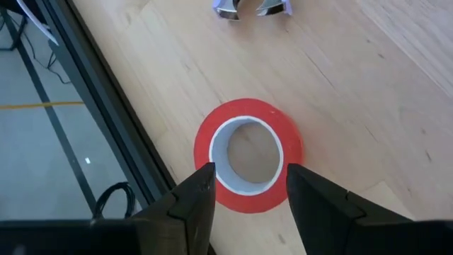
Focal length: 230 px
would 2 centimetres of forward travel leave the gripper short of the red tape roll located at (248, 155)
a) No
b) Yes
b
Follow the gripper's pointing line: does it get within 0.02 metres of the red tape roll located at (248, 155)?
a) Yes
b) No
a
